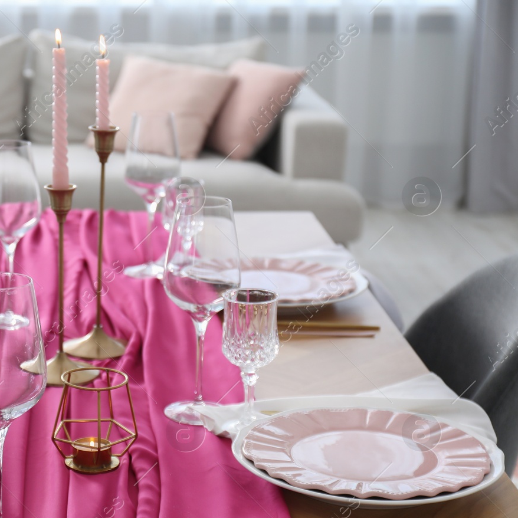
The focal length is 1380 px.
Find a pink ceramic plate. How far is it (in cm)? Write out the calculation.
Position in the image: (367, 452)
Endpoints: (245, 443), (490, 462)
Apparent span = sqrt((490 - 245)**2 + (462 - 443)**2) = 246 px
True span ~ 24.3 cm
Depth = focal length * true span / apparent span = 1380 * 24.3 / 246 = 136.3 cm
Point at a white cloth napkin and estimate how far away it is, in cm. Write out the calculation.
Position in the image: (384, 397)
Endpoints: (206, 412), (478, 406)
Apparent span = sqrt((478 - 206)**2 + (412 - 406)**2) = 272 px
True span ~ 29.1 cm
Depth = focal length * true span / apparent span = 1380 * 29.1 / 272 = 147.6 cm
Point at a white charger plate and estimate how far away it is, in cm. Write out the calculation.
Position in the image: (370, 501)
Endpoints: (238, 462), (491, 484)
Apparent span = sqrt((491 - 238)**2 + (484 - 462)**2) = 254 px
True span ~ 23.8 cm
Depth = focal length * true span / apparent span = 1380 * 23.8 / 254 = 129.3 cm
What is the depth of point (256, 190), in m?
3.462
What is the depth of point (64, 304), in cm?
183.4
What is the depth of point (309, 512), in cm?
129.8
